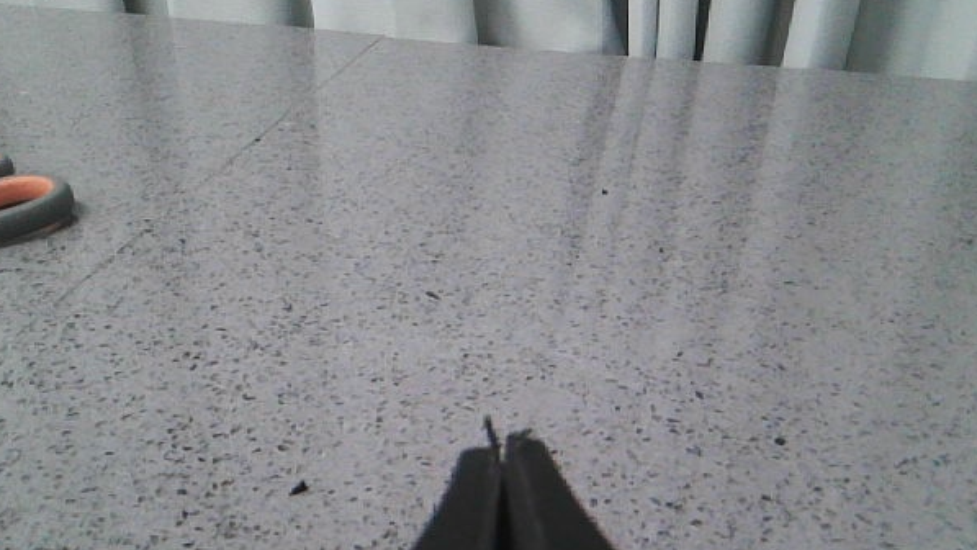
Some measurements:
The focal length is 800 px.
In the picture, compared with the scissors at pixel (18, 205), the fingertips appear lower.
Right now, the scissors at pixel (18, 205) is 0.304 meters from the gripper tips.
